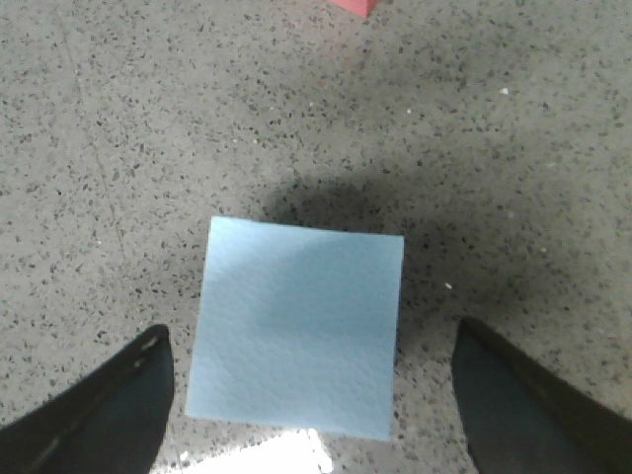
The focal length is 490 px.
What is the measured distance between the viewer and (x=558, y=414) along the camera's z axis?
0.08 m

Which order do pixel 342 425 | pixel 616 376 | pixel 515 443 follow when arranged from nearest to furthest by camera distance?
pixel 515 443
pixel 342 425
pixel 616 376

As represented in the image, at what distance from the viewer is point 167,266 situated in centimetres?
21.0

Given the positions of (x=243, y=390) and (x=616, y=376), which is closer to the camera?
(x=243, y=390)

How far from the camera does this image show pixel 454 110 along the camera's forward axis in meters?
0.21

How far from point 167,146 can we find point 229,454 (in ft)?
0.44

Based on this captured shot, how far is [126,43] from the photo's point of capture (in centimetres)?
22.5

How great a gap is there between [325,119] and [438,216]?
6.5cm

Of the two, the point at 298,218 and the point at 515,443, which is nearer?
the point at 515,443

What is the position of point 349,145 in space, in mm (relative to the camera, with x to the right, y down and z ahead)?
(16, -35, 213)

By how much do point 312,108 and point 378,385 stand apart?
0.12m

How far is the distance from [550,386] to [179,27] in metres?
0.21

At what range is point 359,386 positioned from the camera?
0.14m

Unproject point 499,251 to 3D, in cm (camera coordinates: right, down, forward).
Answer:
(7.8, 1.1, 20.4)

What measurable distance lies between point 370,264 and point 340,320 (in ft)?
0.06

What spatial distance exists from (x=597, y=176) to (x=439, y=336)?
0.10m

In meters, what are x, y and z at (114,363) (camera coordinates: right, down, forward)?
(-0.038, 0.026, 0.094)

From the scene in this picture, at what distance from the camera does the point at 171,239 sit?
0.693 feet

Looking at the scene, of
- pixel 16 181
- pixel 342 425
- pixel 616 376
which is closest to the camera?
pixel 342 425

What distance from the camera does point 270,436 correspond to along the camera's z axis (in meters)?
0.20

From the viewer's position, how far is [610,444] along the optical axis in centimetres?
6.7

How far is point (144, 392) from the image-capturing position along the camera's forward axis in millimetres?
97

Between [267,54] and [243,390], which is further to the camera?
[267,54]
